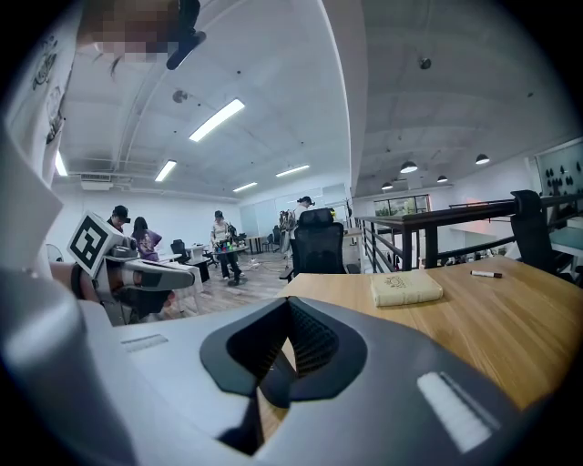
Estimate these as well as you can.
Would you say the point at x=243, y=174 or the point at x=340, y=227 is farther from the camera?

point at x=243, y=174

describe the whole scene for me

it's a wide fisheye view of a big, bright indoor workspace with white walls and long ceiling lights. a gray gripper with dark jaws fills the bottom, next to a desk with a couple of small items on it. a few people are standing around in the background on the left, and a dark railing runs along the right side.

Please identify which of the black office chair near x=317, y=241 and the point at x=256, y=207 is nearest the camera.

black office chair near x=317, y=241

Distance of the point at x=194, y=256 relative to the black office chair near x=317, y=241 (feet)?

16.4

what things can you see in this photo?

there's a desk with a cream-colored block-like object and a marker-like item on it, some office chairs, a dark railing, several people, ceiling lights and a gripper up close.

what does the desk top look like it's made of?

light wood or a wood-look laminate

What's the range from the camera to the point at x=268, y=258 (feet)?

16.6

